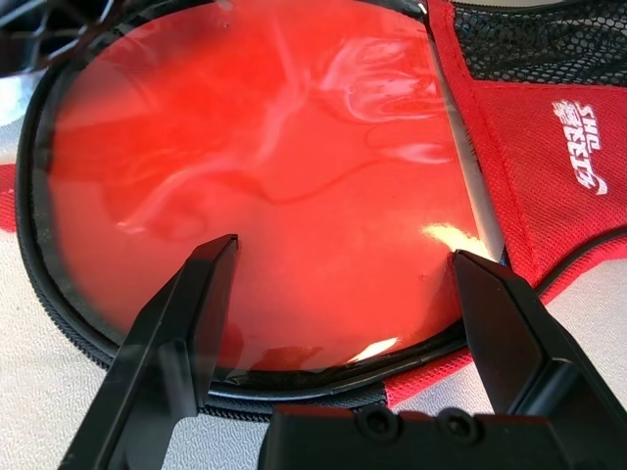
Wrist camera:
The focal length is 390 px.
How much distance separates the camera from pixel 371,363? 12.1 cm
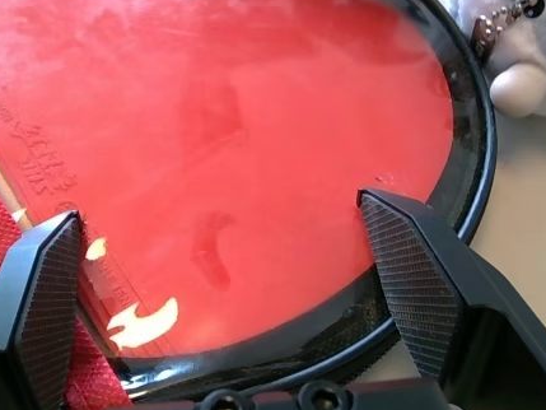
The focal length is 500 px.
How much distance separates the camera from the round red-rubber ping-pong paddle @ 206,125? 14.4 cm
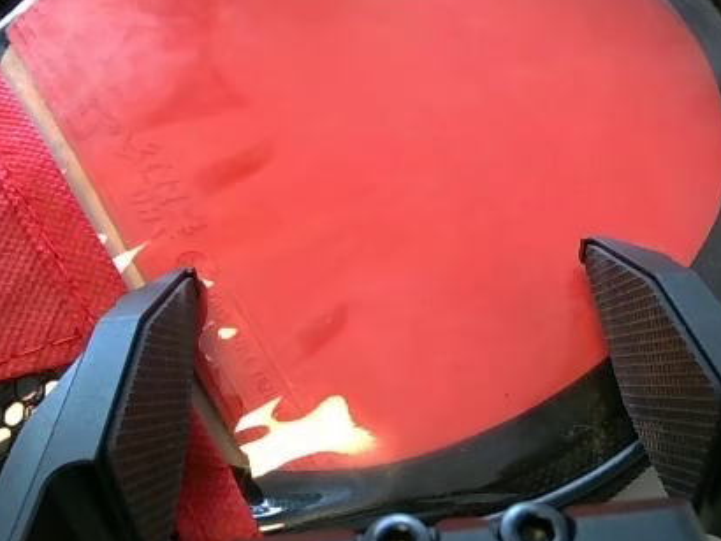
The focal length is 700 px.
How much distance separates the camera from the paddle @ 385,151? 13.8 cm
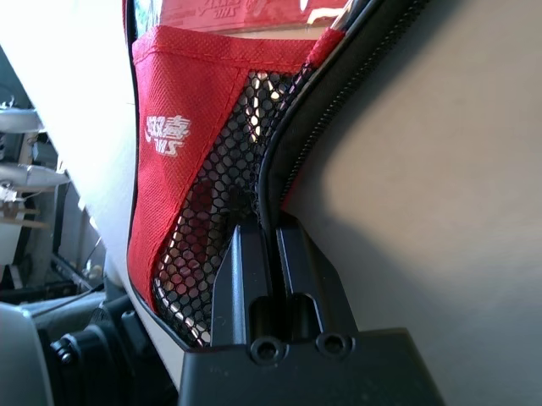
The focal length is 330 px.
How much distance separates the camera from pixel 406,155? 10.7 cm
